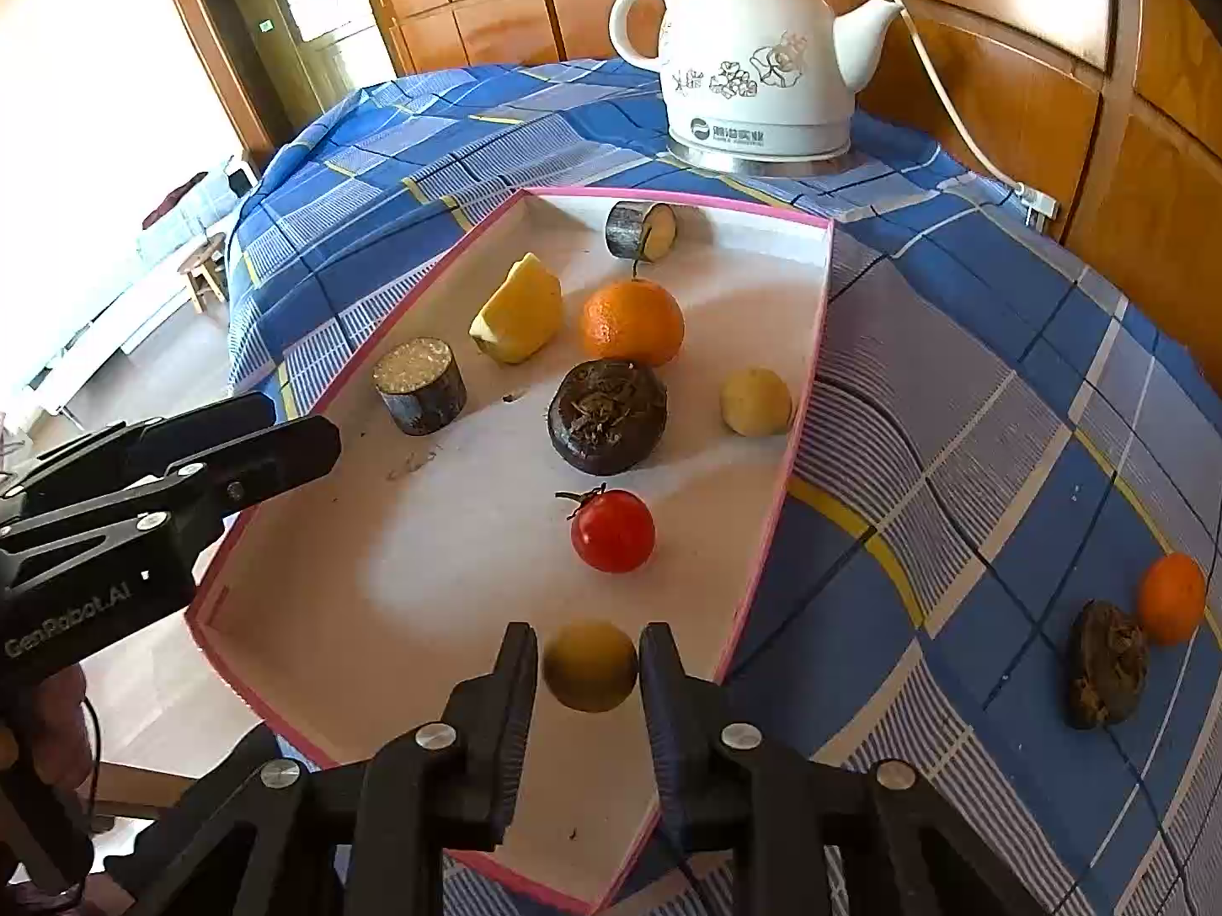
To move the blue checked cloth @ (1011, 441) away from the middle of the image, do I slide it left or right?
right
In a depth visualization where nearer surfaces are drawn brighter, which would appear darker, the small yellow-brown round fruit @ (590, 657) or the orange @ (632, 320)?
the orange
